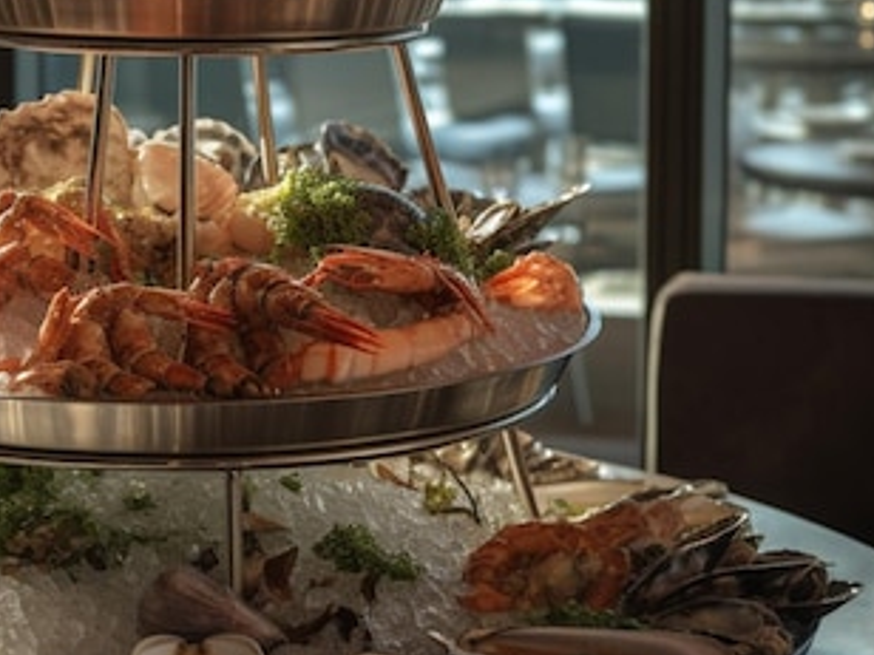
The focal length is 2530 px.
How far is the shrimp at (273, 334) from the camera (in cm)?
225.8
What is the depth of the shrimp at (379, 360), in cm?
228.1
